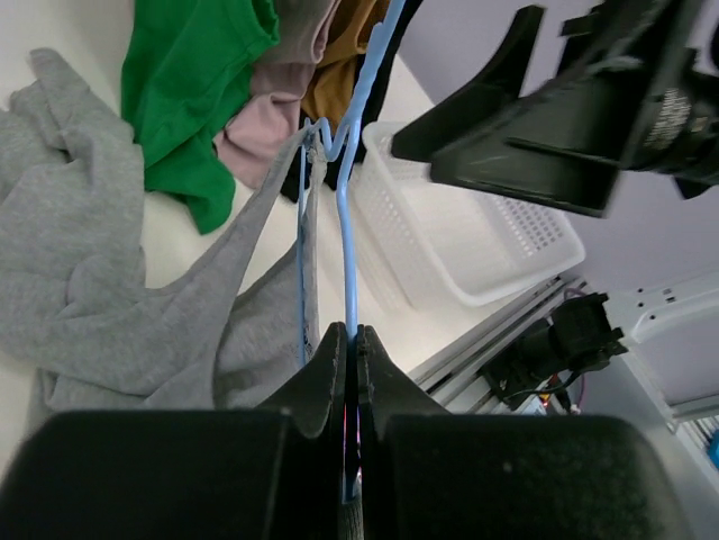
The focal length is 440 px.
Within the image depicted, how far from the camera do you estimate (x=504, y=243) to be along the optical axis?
2.496 feet

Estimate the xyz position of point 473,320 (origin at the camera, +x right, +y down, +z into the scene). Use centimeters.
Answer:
(16.3, 6.7, 63.5)

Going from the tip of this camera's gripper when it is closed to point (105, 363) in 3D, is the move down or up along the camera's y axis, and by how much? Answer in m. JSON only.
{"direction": "down", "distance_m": 0.052}

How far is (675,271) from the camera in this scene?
0.752 m

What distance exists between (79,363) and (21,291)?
8.3 centimetres

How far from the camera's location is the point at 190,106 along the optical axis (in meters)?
0.445

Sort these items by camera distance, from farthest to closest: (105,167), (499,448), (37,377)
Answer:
(105,167), (37,377), (499,448)

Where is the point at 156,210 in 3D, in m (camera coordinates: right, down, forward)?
(-0.212, -0.066, 0.453)

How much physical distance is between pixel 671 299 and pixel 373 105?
17.38 inches

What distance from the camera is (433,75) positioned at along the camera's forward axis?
0.965 m

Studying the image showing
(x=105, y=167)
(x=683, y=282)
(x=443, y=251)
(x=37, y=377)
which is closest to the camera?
(x=37, y=377)

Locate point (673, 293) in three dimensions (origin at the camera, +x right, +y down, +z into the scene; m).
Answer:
(0.363, 0.022, 0.503)

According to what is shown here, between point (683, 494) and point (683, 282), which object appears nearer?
point (683, 282)

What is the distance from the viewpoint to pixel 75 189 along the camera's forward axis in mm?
398

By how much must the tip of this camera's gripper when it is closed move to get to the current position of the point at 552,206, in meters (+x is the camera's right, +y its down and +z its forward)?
(0.089, -0.050, 0.050)

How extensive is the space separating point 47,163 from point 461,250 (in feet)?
1.778

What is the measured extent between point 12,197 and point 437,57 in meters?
0.838

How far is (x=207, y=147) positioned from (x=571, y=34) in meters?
0.382

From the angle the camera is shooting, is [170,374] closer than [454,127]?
No

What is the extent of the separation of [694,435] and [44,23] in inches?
46.03

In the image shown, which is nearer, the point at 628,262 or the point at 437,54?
the point at 628,262

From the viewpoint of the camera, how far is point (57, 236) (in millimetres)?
383

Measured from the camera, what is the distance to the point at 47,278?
369mm

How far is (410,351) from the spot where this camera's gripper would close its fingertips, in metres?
0.406

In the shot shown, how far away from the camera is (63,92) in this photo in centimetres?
45.8

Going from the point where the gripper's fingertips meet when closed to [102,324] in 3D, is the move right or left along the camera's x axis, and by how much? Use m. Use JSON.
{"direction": "left", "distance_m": 0.207}

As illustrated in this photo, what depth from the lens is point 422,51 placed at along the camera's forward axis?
3.164 feet
